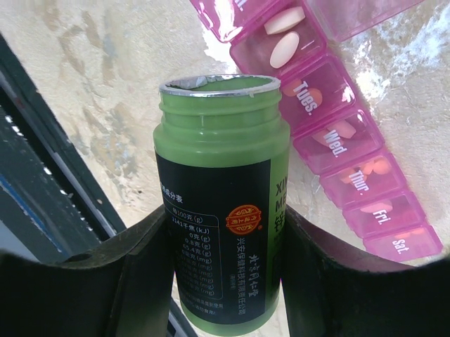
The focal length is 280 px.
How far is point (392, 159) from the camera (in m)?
0.152
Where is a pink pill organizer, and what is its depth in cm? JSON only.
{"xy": [338, 140], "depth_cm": 14.3}
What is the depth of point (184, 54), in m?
0.157
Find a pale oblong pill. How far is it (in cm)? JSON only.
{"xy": [285, 49], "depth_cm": 12.6}
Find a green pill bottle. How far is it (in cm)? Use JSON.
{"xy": [221, 137], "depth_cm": 8.2}
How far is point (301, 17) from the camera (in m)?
0.115
